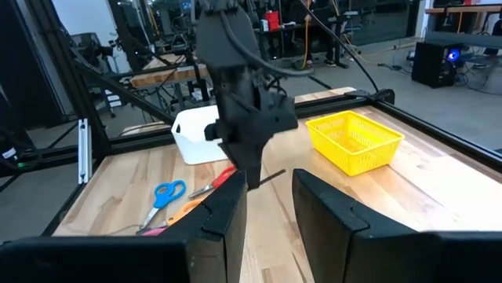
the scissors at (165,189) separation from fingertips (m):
0.415
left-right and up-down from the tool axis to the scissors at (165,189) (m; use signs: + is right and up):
(-0.170, -0.202)
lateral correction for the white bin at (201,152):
left
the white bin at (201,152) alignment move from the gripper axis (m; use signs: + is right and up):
(-0.113, -0.158)
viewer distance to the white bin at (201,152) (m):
0.537
